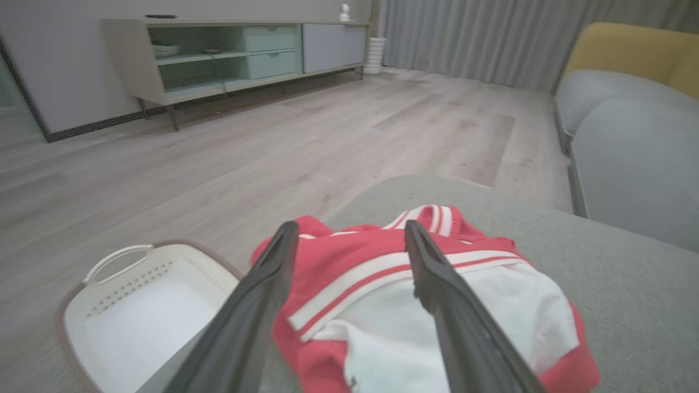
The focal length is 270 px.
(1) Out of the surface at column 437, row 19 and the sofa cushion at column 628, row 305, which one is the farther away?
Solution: surface at column 437, row 19
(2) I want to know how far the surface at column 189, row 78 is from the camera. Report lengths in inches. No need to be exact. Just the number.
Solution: 60
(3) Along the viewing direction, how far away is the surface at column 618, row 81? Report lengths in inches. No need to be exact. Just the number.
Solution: 55
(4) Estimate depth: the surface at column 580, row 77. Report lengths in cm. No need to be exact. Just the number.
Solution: 160
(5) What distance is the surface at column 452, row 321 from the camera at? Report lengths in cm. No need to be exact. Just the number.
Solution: 7
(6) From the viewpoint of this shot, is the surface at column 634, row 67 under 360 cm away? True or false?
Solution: True.
